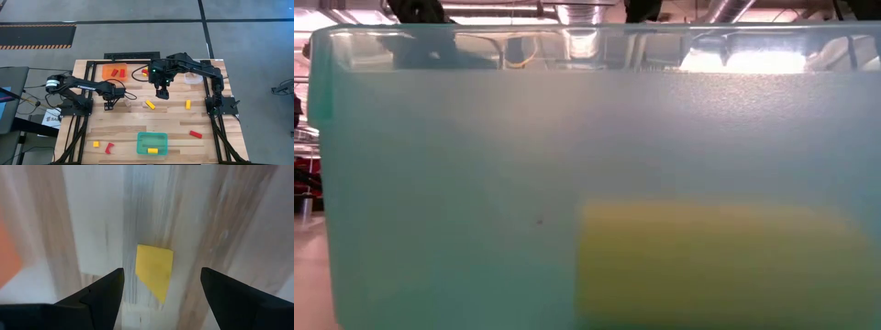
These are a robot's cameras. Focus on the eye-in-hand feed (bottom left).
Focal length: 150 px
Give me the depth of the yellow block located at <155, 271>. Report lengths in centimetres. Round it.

12 cm.

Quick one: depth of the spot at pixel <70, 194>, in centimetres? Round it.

11 cm.

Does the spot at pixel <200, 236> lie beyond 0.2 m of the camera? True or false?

False.

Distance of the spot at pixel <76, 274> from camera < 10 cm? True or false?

False.

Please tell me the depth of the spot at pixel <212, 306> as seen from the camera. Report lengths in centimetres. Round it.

9 cm.

